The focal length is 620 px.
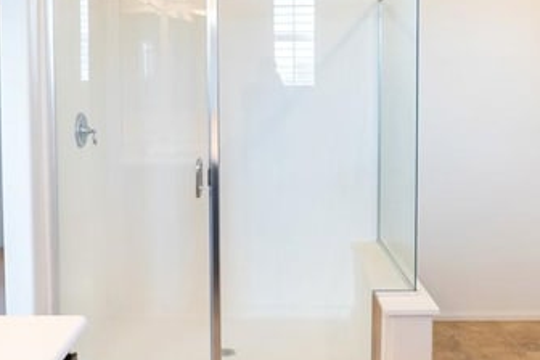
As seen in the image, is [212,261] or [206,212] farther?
[206,212]

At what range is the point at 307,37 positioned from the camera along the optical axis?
136 inches

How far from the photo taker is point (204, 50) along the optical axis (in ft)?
10.8

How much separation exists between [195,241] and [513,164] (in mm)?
1864

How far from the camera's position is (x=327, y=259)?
3608 mm

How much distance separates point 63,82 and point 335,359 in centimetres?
176

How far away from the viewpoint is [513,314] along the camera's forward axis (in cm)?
382

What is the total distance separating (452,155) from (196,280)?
162cm

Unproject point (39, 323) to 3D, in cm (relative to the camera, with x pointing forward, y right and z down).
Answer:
(135, -51, 32)

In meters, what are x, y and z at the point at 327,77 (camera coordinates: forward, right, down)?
(3.49, 0.31, -0.57)

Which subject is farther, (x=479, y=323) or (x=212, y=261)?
(x=479, y=323)

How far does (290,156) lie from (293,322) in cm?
91

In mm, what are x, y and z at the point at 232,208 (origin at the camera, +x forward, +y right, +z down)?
(3590, -221, 158)

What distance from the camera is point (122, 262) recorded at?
344 centimetres

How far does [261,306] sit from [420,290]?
1062mm

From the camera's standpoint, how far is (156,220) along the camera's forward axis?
3533 millimetres

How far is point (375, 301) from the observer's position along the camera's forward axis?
2810 millimetres

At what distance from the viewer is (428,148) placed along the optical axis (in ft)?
12.1

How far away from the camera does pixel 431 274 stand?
3.76 metres

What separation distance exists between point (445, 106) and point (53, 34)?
2.20m
